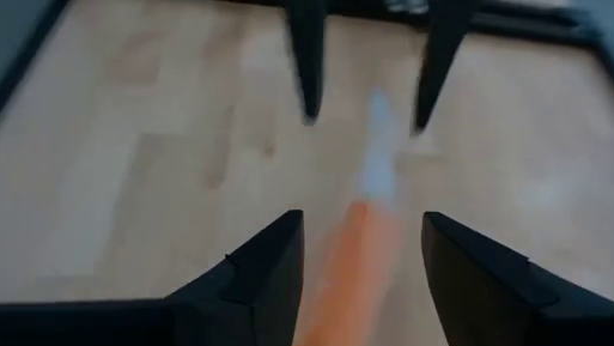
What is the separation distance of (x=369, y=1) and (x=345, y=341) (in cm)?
42.0

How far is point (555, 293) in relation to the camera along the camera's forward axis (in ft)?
0.197

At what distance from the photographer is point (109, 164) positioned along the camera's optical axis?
1.137ft

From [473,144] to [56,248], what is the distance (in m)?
0.402

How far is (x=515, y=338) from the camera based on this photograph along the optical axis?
6.2 centimetres

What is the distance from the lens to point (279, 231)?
0.090 meters

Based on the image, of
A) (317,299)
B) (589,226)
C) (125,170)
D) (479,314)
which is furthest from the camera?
(589,226)

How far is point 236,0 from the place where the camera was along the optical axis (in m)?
0.500

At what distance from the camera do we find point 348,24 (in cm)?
51.0

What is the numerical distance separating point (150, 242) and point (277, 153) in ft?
0.446

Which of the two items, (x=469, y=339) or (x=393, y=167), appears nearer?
(x=469, y=339)

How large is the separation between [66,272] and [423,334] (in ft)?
0.891

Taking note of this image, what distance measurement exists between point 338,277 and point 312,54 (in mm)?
219

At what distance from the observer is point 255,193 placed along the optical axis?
350 millimetres

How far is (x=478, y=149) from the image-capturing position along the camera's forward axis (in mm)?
418

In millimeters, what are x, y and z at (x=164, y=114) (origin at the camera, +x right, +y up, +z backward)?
(-139, 58, -385)

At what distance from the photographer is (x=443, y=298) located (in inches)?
3.53

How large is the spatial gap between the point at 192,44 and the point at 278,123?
0.149 meters

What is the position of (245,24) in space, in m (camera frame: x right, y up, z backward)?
(-0.076, 0.185, -0.480)

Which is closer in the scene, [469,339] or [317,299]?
[469,339]

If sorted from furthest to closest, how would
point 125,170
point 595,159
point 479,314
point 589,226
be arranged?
point 595,159
point 589,226
point 125,170
point 479,314

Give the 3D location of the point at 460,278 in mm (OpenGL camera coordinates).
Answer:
(32, -22, -81)

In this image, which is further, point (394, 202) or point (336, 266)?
point (394, 202)
